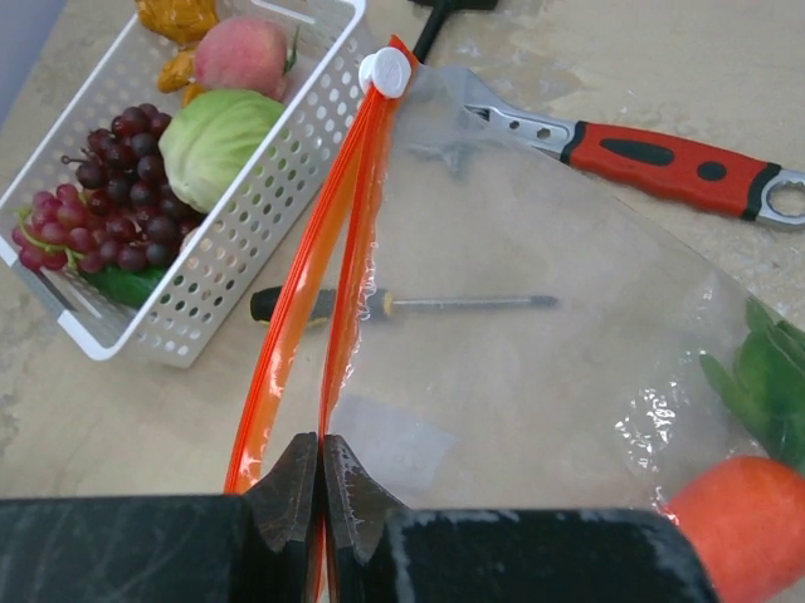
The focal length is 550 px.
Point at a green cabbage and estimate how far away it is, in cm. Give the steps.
Location: (218, 131)
Endpoints: (173, 190), (246, 91)
Size in the image = sqrt((246 - 173)^2 + (190 - 91)^2) = 123 px
True size ≈ 8.6 cm
Depth = focal length * true size / size in the image = 550 * 8.6 / 123 = 38.5 cm
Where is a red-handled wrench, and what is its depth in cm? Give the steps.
Location: (684, 170)
Endpoints: (620, 182), (636, 129)
Size in the image = sqrt((636 - 620)^2 + (182 - 129)^2) = 55 px
True size ≈ 3.2 cm
Depth = focal length * true size / size in the image = 550 * 3.2 / 55 = 32.0 cm
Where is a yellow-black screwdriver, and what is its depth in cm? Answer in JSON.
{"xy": [384, 304], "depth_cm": 36.4}
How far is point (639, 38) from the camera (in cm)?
35.4
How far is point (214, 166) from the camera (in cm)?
36.1
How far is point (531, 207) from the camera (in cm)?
35.0
